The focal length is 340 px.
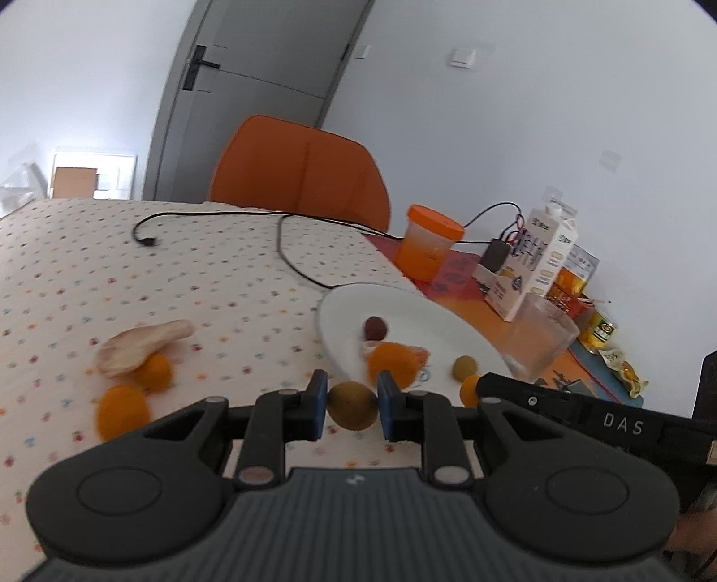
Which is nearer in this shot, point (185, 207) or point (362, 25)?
point (185, 207)

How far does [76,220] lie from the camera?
1.033 feet

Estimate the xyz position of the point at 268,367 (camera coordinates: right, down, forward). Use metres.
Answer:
(-0.069, 0.055, 0.259)

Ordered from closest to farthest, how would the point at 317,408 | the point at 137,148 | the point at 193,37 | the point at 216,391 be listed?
the point at 317,408 → the point at 216,391 → the point at 193,37 → the point at 137,148

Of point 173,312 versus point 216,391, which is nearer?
point 216,391

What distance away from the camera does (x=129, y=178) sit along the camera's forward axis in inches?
50.07

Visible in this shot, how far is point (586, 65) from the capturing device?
581 millimetres

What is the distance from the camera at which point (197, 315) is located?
27.5 centimetres

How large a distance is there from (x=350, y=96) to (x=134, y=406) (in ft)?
5.63

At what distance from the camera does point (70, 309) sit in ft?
0.68

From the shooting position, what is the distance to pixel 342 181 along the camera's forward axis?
82.7cm

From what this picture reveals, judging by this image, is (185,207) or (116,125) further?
(116,125)

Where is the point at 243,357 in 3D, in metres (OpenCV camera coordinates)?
(-0.089, 0.048, 0.257)

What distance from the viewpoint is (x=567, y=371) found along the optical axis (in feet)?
1.54

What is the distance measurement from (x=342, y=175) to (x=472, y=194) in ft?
1.39

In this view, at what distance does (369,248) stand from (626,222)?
63.4 centimetres

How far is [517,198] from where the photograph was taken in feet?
2.75

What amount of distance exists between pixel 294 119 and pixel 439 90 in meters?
0.86

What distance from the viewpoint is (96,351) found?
0.19 m

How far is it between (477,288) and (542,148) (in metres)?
0.50

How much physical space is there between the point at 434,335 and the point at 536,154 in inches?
28.95

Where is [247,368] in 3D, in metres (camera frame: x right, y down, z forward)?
(-0.084, 0.055, 0.248)

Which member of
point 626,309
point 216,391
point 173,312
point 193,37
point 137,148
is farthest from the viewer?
point 137,148
